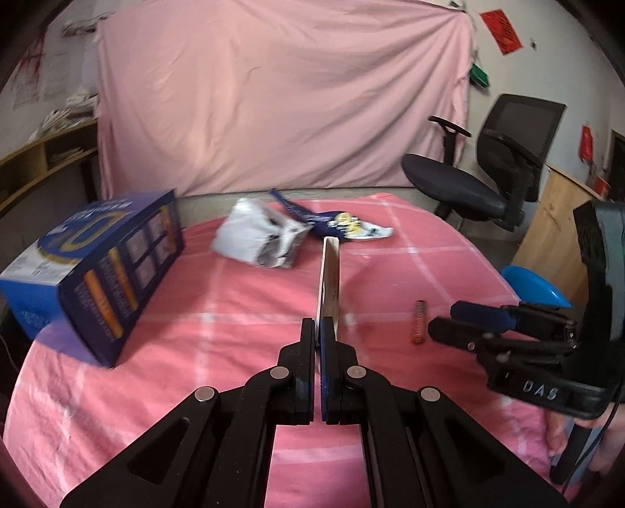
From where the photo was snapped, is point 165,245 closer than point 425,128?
Yes

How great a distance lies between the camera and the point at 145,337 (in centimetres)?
13.9

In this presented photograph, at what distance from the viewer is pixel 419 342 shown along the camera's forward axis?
0.158 meters

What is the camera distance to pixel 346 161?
41.88 inches

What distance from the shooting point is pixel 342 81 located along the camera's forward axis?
2.747 ft

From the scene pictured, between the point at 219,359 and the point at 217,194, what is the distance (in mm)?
1150

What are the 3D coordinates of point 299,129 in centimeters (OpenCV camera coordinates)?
(-6.2, -60.6, 95.5)

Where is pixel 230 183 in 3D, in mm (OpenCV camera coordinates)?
(-399, -385, 1060)

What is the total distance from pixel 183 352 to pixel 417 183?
2.635ft

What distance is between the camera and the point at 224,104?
82.8cm

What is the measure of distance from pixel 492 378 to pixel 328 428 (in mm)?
93

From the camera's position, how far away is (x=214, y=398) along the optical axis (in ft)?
0.204

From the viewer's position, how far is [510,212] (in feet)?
1.773

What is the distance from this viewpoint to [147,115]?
2.446 feet

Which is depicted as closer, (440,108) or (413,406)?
(413,406)

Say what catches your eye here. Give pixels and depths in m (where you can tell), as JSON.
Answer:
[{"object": "pink checked cloth", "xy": [195, 312], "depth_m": 0.163}, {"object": "blue snack wrapper", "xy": [344, 226], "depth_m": 0.258}, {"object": "blue carton", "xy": [97, 273]}, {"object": "crumpled white bag", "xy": [259, 238], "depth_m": 0.193}, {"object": "black office chair", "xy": [459, 184], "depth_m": 0.620}]

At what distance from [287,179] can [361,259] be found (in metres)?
0.954

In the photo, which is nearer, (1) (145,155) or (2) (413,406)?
(2) (413,406)
